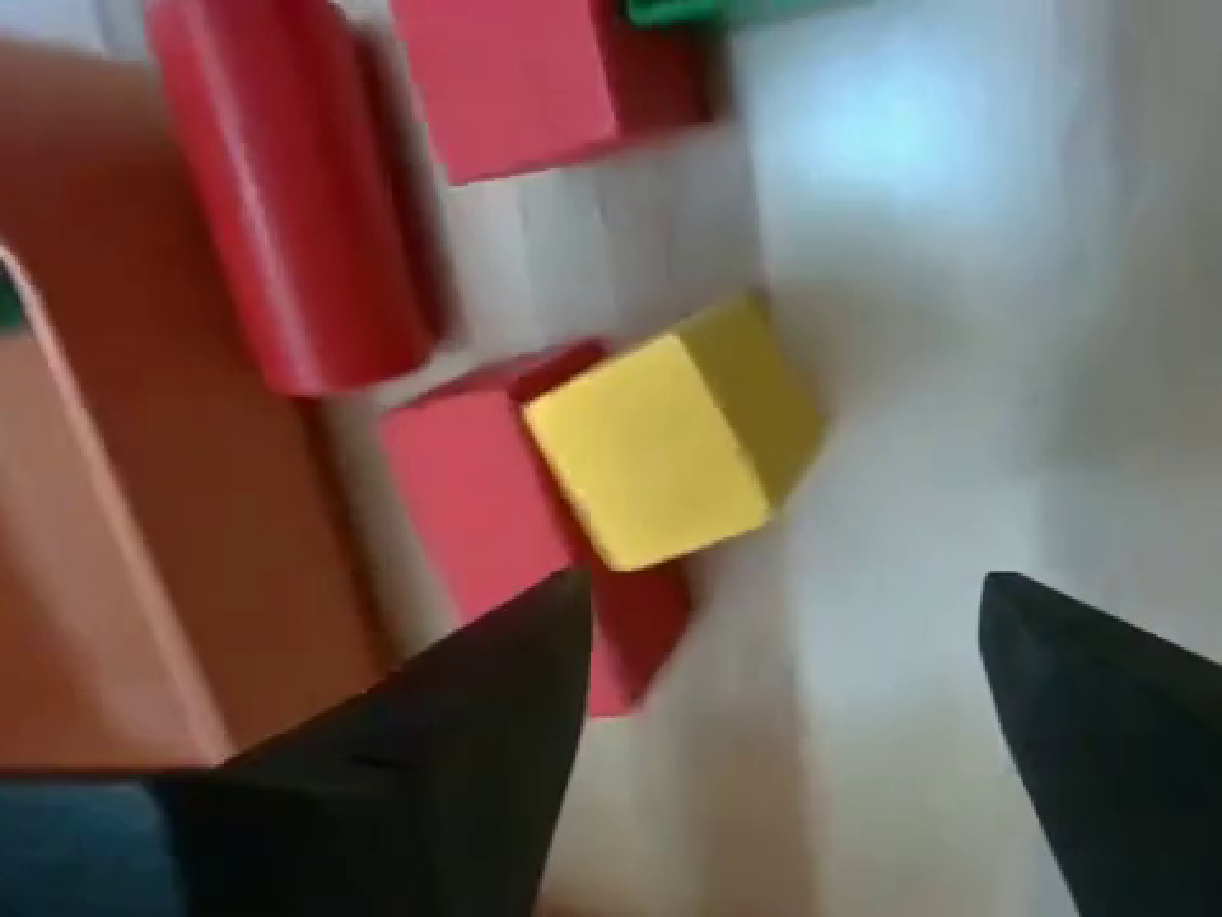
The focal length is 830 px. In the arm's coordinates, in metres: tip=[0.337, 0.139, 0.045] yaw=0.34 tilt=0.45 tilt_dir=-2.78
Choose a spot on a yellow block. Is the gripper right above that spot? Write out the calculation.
Yellow block: pixel (660, 447)
Spot straight below the gripper: (879, 503)
Offset right in the picture ≈ -0.023 m
Offset up in the picture ≈ 0.018 m
Picture right, in the arm's axes = (cos(yaw), sin(yaw)) = (cos(0.34), sin(0.34)) = (0.943, 0.333)
Picture up, in the arm's axes = (-sin(yaw), cos(yaw)) = (-0.333, 0.943)
Move = offset right * picture right + offset up * picture up = -0.023 * (0.943, 0.333) + 0.018 * (-0.333, 0.943) = (-0.028, 0.009) m
Target = tip + move = (0.337, 0.139) + (-0.028, 0.009) = (0.309, 0.148) m
Distance to move = sqrt((-0.028)^2 + 0.009^2) = 0.029 m
Lined up (within 0.02 m)? 0.029 >= 0.02, so no
